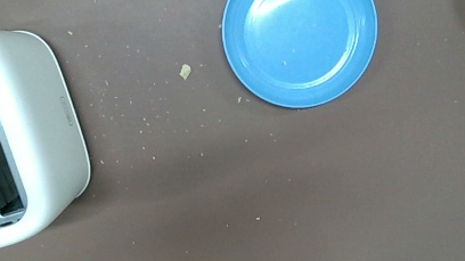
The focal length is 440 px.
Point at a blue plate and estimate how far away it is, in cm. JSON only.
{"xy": [301, 23], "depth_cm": 57.3}
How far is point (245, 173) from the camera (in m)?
0.60
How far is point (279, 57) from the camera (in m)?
0.58
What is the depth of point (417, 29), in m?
0.59
